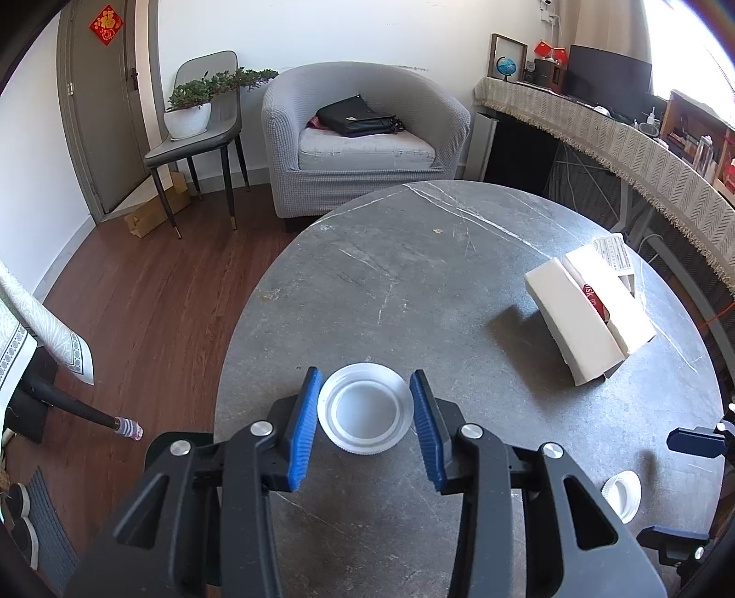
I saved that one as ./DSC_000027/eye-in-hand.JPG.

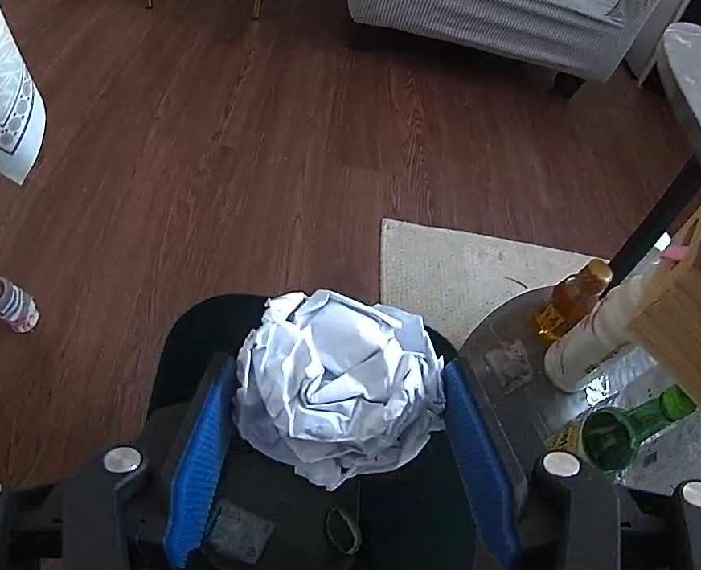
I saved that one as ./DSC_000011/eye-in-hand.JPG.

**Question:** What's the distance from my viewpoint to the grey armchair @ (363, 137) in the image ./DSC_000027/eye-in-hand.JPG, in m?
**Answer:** Approximately 0.914 m.

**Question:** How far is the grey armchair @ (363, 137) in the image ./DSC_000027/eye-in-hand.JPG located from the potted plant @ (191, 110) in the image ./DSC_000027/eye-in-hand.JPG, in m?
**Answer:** Approximately 0.726 m.

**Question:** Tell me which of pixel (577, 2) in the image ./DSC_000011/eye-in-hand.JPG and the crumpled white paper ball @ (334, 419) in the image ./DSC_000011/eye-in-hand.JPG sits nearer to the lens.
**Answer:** The crumpled white paper ball @ (334, 419) in the image ./DSC_000011/eye-in-hand.JPG.

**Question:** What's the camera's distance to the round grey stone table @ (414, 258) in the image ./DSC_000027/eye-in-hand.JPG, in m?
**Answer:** Approximately 0.195 m.

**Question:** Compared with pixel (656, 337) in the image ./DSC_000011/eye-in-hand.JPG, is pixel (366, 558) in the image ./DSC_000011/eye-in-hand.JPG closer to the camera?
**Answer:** No.

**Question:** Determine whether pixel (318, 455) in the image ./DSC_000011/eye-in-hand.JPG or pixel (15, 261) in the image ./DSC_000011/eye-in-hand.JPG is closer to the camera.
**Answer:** Pixel (318, 455) in the image ./DSC_000011/eye-in-hand.JPG.

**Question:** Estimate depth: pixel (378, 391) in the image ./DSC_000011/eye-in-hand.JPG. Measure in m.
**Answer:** Approximately 0.106 m.

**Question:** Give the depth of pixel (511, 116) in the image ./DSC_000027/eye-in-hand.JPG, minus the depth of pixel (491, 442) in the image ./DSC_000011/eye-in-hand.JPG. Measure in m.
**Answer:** 0.951 m.

